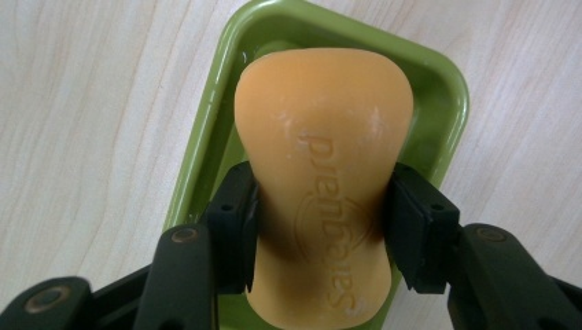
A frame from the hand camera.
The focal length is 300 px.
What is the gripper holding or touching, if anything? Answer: The gripper is holding an orange bar of soap.
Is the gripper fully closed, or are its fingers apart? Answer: Its fingers are apart, closed only as far as the object between them allows.
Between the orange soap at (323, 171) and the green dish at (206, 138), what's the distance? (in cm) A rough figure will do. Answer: Between the orange soap at (323, 171) and the green dish at (206, 138), the distance is 5 cm.
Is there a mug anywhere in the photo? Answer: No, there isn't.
